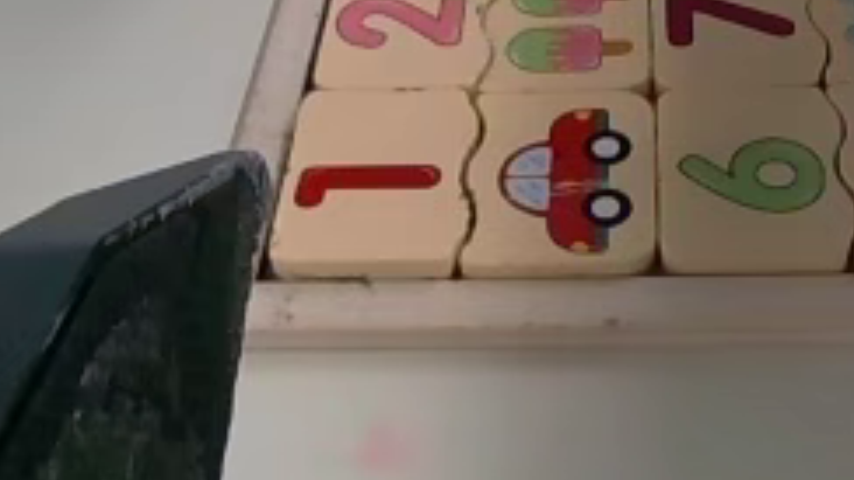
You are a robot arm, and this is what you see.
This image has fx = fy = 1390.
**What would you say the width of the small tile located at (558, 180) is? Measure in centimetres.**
Looks like 2.8 centimetres.

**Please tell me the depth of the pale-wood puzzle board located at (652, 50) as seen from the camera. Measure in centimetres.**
That's 23.1 centimetres.

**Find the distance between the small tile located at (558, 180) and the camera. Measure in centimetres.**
Its depth is about 20.9 centimetres.

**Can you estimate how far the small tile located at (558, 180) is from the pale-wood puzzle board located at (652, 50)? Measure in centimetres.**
~3.3 centimetres

